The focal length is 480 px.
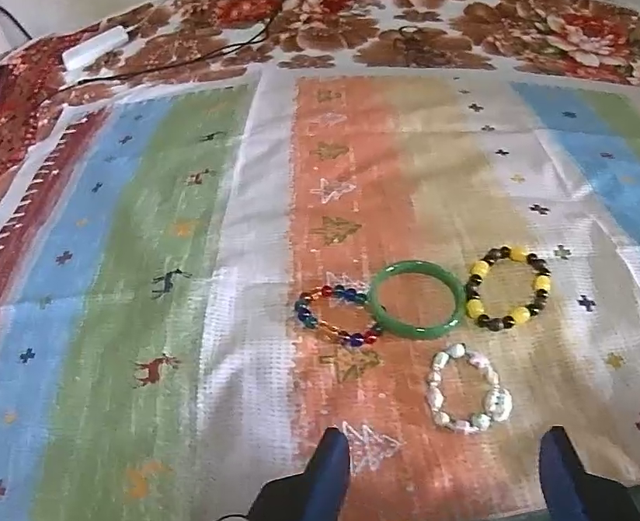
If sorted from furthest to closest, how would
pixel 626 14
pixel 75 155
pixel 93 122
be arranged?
pixel 626 14
pixel 93 122
pixel 75 155

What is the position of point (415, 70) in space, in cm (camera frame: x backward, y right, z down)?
(-69.1, 13.2, -29.7)

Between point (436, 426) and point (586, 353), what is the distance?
0.129 m

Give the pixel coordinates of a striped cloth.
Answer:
(163,215)

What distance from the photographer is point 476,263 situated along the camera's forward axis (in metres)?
0.366

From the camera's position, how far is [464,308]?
0.340 meters

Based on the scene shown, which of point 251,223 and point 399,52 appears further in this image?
point 399,52

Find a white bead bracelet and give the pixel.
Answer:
(471, 390)

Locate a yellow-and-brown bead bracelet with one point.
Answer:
(508, 289)

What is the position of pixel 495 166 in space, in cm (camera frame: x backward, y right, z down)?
(-48.0, 18.3, -10.4)

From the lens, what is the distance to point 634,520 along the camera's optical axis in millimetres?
63

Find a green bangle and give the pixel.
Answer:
(418, 299)

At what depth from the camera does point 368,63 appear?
71.6 cm

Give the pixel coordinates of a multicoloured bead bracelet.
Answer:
[335, 316]

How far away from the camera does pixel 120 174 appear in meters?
0.525

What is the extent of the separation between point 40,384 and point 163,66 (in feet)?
2.036

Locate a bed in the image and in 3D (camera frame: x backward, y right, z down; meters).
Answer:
(46,293), at (-0.393, -0.259, 0.020)

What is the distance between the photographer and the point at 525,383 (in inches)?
11.48

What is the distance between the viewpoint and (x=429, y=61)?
2.354ft

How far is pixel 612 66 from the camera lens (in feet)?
2.410

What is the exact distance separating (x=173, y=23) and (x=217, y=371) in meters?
0.822

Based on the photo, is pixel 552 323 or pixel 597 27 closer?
pixel 552 323

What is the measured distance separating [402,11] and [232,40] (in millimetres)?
324
